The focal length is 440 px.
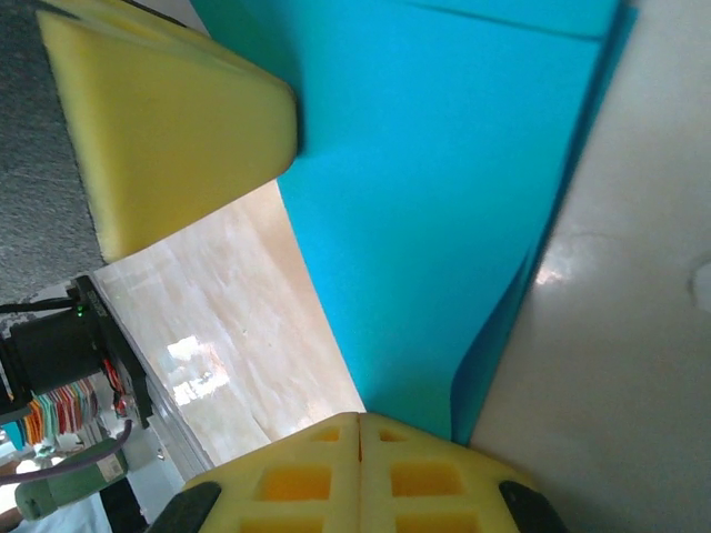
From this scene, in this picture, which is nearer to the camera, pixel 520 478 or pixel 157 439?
pixel 520 478

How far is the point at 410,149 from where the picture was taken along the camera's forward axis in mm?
65

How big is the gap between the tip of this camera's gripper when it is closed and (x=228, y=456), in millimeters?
137

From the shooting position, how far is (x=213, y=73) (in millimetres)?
67

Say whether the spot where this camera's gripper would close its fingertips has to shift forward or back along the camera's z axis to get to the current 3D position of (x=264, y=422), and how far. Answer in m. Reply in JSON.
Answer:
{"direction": "forward", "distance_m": 0.059}

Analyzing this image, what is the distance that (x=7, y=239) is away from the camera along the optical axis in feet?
0.212

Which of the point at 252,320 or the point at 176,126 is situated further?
the point at 252,320

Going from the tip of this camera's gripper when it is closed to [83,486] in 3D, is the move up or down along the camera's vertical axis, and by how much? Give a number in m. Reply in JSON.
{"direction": "down", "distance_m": 0.297}

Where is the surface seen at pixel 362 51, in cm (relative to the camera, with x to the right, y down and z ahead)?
(0.1, -3.3, 6.6)

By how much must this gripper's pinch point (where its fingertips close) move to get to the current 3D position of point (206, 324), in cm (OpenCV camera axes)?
(-5.9, -1.4, 7.7)

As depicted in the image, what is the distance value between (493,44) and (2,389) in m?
0.413

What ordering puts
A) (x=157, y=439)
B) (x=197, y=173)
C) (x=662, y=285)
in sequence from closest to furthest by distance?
(x=662, y=285) < (x=197, y=173) < (x=157, y=439)

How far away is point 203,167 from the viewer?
0.071 meters

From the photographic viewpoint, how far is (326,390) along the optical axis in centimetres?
11.1

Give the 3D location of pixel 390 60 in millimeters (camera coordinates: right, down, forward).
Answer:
(5, -30, 63)

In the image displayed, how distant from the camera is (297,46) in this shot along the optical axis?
0.077m

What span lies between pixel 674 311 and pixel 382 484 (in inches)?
1.73

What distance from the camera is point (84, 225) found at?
2.56 inches

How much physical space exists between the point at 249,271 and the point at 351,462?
70 millimetres

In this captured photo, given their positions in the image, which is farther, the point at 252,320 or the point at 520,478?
the point at 252,320

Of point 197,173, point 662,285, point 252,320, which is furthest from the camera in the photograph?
point 252,320

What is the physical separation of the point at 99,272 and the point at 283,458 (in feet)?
1.114

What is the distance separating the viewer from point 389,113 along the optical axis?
0.217 ft

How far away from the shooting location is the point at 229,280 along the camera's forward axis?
13.9 centimetres

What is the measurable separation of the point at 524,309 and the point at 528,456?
2.5 centimetres

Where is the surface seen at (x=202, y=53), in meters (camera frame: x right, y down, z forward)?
(-0.024, -0.034, 0.067)
